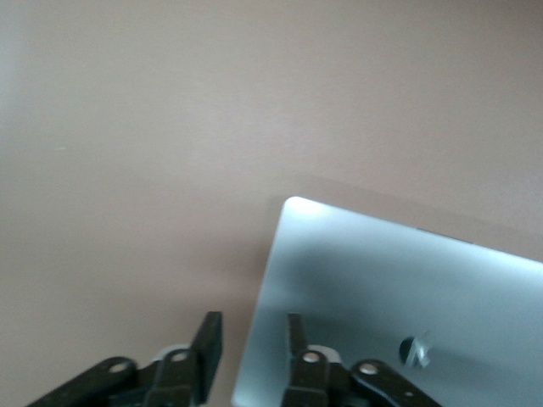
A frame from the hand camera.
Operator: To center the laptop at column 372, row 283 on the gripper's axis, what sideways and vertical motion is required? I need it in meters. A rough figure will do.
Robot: 0.10 m right / 0.02 m down
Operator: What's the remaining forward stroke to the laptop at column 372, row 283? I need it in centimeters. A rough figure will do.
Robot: 14 cm
